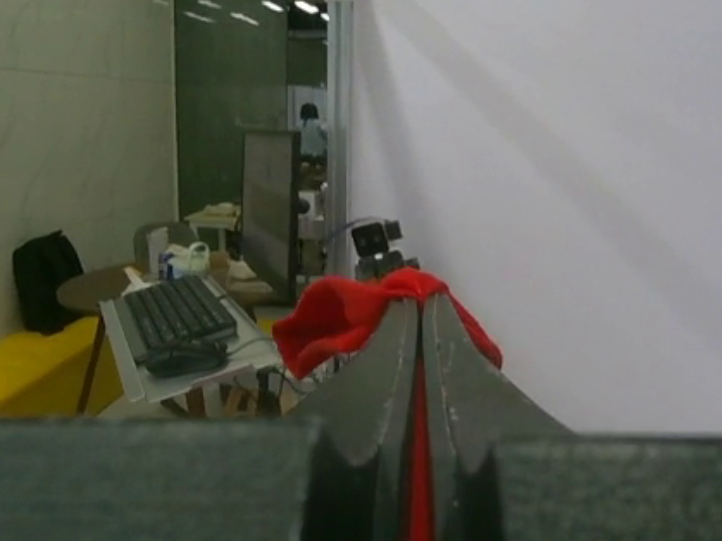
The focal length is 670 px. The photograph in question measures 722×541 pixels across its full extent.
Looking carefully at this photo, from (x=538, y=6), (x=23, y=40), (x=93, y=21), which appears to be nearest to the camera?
(x=538, y=6)

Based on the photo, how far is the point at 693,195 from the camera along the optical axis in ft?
2.879

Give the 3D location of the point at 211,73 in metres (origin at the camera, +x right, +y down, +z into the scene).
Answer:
(-0.898, -1.197, 4.102)

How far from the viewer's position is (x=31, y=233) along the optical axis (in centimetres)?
290.9

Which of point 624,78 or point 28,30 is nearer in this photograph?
point 624,78

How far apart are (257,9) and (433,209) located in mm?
3635

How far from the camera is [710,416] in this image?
0.955 m

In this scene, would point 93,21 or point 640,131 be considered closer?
point 640,131

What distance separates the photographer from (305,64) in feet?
14.127

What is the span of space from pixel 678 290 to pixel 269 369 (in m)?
0.583

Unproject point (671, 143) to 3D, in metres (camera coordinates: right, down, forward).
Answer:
(0.420, -0.171, 0.864)

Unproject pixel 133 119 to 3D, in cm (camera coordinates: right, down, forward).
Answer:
(-118.9, -79.8, 361.9)

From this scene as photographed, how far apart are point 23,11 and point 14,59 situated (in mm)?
201

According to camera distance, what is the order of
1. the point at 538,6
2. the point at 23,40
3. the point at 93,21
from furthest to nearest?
the point at 93,21 → the point at 23,40 → the point at 538,6

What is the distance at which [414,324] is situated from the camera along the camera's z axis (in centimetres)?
12.3

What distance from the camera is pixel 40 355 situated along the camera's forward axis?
2679 mm

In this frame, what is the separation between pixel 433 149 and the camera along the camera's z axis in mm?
914

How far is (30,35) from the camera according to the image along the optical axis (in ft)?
9.114

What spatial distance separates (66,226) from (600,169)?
278.9 cm

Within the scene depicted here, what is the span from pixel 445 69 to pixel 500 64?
2.91 inches

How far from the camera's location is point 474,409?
0.084m

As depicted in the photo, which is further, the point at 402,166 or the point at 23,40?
the point at 23,40

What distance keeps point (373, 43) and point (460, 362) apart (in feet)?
2.790
